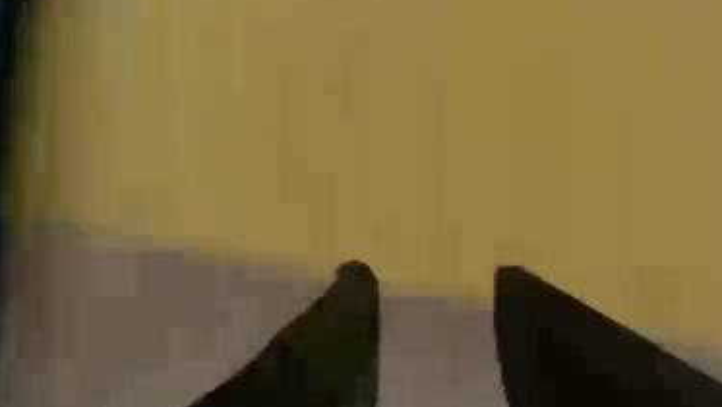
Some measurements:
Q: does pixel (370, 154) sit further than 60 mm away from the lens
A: yes
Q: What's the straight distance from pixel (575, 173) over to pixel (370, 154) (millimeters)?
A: 46 mm
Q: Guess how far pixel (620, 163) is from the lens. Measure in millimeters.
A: 140 mm
